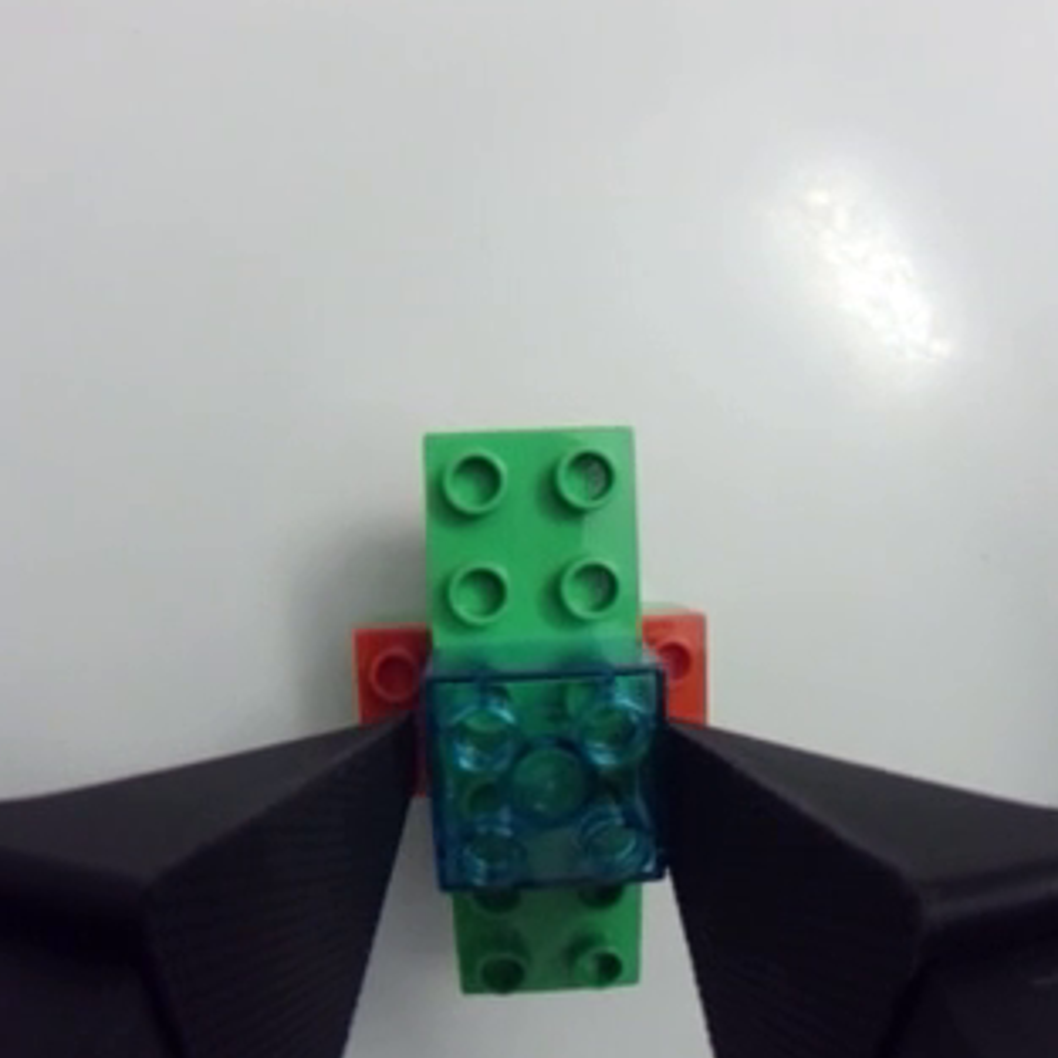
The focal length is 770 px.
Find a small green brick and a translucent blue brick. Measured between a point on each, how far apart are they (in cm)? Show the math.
Small green brick: at (549, 941), depth ≈ 10.3 cm
Translucent blue brick: at (542, 738), depth ≈ 9.4 cm
Offset across the image ≈ 3.5 cm
Depth offset = 10.3 - 9.4 = 0.9 cm
Total distance = √(offset across the image² + depth offset²) = √(3.5² + 0.9²) = 3.6 cm
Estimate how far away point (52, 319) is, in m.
0.158
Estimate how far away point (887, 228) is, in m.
0.167
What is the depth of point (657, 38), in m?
0.165
